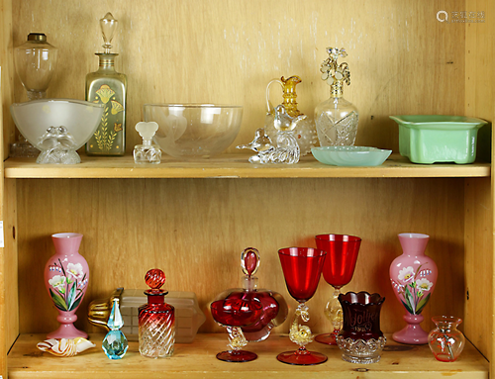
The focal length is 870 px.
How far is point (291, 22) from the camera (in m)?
1.69
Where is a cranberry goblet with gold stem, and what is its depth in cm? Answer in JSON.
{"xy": [337, 275], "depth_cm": 165.3}
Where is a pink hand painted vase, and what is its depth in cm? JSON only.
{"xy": [413, 285], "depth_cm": 164.6}
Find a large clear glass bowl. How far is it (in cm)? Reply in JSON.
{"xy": [194, 128], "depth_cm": 156.0}
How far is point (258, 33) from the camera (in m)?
1.69
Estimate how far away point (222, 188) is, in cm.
170.7
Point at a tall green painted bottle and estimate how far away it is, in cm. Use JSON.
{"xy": [108, 96], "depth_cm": 161.0}
